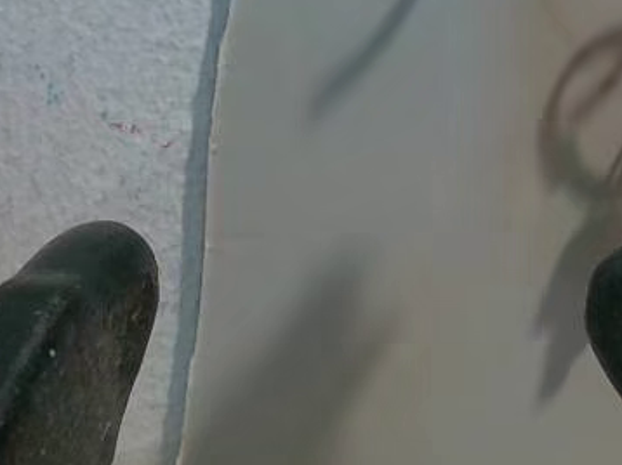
Which of the spot at pixel (497, 363) and the spot at pixel (445, 58) is at the front, depth-wise?
Looks like the spot at pixel (445, 58).

Which of the spot at pixel (607, 238) and the spot at pixel (89, 365) is at the front, depth-wise?
Looks like the spot at pixel (89, 365).

How far are the spot at pixel (374, 425) and the spot at pixel (89, 365) from each other in mm?
~128 millimetres

What distance separates the spot at pixel (466, 327) from the camera in mm?
It's roughly 187 millimetres from the lens.

